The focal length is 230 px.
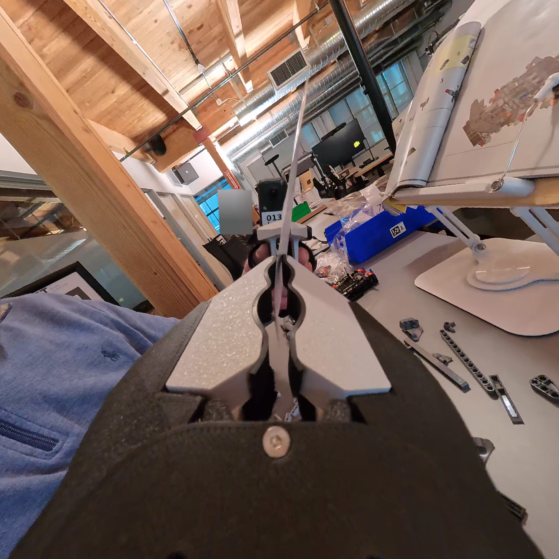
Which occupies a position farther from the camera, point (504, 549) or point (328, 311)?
point (328, 311)

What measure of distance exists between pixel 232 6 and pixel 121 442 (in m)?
4.093

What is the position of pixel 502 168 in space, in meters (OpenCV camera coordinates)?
(0.222, -0.110, 0.233)

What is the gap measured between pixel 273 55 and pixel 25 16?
3.774m

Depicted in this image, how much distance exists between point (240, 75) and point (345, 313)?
550.3 centimetres

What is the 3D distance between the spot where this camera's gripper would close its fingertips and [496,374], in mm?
274

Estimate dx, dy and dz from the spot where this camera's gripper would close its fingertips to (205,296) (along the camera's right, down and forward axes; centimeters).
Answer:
(-28.6, 7.9, 75.0)

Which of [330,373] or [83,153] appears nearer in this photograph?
[330,373]

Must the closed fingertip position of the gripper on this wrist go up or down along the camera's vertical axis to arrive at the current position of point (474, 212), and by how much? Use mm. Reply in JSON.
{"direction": "up", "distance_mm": 148}

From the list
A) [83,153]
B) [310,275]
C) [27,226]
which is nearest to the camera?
[310,275]

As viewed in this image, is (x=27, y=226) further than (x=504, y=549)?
Yes

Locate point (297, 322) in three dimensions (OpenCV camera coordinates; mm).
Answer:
(8, 18, 96)

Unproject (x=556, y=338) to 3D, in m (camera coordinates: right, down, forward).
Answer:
(0.295, 0.063, 0.250)

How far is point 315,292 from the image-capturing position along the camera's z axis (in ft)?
0.327

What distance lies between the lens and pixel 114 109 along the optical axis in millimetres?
3536

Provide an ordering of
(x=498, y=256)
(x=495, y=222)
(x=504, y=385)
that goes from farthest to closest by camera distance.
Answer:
(x=495, y=222) → (x=498, y=256) → (x=504, y=385)

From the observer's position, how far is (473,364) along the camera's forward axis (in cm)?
26.7

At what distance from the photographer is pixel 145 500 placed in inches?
1.63

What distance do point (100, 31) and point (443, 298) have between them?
3.358 metres

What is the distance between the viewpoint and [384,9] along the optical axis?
390.0 centimetres

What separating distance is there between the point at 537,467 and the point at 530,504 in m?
0.028

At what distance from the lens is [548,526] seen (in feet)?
0.525

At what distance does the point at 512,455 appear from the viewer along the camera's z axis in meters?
0.197

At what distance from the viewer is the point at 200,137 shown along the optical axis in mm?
4897

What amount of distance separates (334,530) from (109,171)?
1013 mm

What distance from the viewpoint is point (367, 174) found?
467.1 centimetres

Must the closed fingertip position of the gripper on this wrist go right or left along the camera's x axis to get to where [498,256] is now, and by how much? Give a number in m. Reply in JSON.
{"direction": "right", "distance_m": 0.364}
